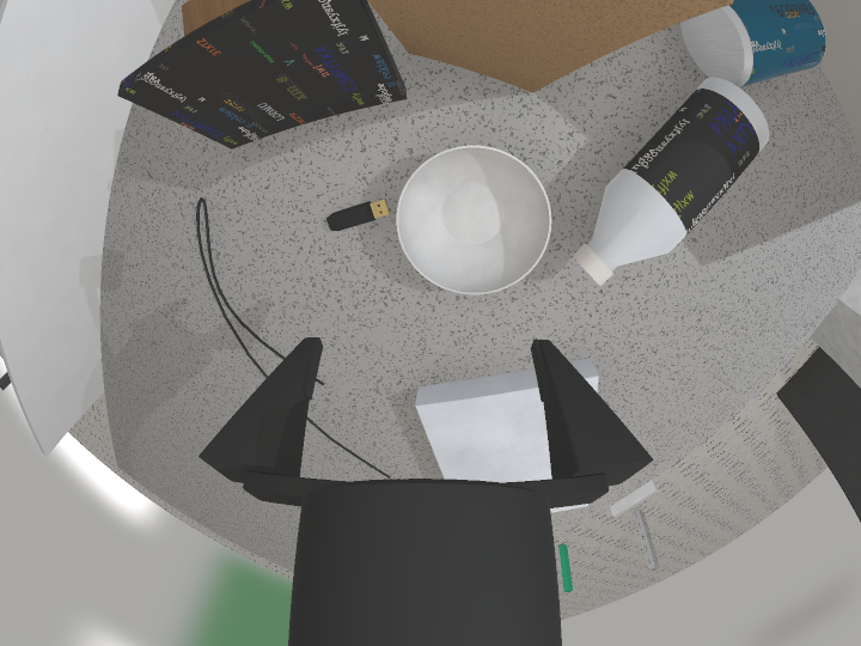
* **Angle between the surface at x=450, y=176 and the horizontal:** 32 degrees
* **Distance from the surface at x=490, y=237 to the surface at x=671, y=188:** 13.6cm
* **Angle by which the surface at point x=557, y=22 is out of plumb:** 0 degrees
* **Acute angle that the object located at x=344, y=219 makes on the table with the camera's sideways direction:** 16 degrees
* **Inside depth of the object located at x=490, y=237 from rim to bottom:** 2.9cm
